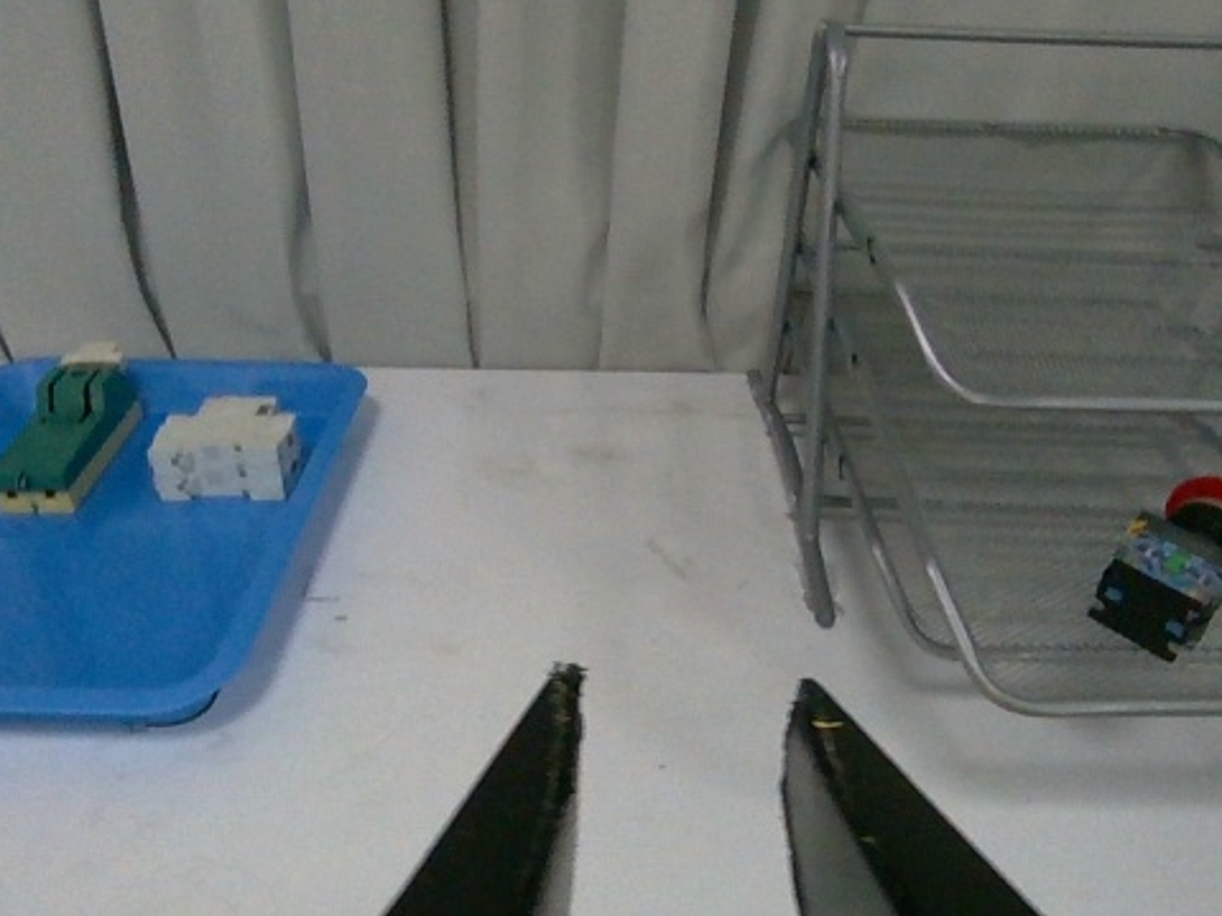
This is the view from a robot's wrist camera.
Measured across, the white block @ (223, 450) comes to 83 mm.
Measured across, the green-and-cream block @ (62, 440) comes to 56 mm.
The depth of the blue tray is 550 mm.
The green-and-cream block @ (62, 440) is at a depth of 594 mm.
